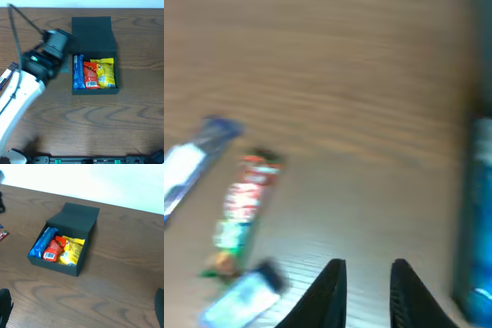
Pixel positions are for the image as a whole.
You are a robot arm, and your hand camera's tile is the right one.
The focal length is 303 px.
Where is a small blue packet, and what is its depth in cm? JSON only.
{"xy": [243, 296], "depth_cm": 29.8}
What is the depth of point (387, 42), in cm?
34.2
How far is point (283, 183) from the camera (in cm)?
33.2
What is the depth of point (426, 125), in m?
0.329
